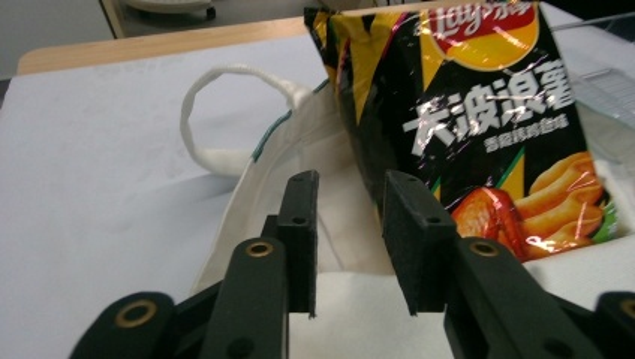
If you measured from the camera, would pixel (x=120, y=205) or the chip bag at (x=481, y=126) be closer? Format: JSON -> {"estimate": "chip bag at (x=481, y=126)"}
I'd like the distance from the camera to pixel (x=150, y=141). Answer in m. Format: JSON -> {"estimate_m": 0.272}
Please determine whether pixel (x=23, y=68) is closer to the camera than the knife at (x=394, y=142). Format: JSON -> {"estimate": null}
